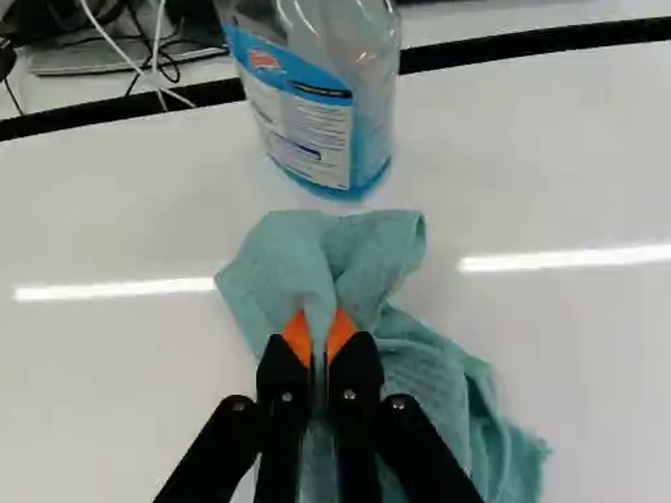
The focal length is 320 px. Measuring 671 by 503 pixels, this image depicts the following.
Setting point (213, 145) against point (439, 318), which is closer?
point (439, 318)

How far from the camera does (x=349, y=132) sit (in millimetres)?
189

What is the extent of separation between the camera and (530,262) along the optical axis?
228 millimetres

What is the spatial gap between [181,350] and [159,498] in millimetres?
147

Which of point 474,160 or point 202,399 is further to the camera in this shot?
point 474,160

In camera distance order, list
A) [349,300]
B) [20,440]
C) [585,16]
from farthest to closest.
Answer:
[585,16]
[20,440]
[349,300]

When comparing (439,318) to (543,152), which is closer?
(439,318)

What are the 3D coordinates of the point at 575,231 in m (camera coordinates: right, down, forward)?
(0.170, -0.013, 0.235)

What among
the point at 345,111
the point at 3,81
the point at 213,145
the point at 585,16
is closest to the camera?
the point at 345,111

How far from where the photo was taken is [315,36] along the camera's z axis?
0.154 meters

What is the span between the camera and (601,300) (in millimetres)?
213

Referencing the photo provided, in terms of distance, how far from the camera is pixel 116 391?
20.8cm

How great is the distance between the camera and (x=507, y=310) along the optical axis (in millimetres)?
215

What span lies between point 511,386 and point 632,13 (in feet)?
1.232

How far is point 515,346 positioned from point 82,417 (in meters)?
0.298

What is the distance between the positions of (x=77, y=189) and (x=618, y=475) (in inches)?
18.08

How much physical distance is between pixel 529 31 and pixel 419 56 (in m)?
0.104

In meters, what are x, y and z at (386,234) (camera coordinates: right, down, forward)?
(0.026, -0.009, 0.166)

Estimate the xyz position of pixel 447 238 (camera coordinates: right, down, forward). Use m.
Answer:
(0.082, -0.009, 0.240)

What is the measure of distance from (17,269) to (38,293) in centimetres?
3.8

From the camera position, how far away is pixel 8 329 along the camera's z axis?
9.17 inches

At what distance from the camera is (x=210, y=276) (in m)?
0.240

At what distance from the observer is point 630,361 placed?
197 millimetres
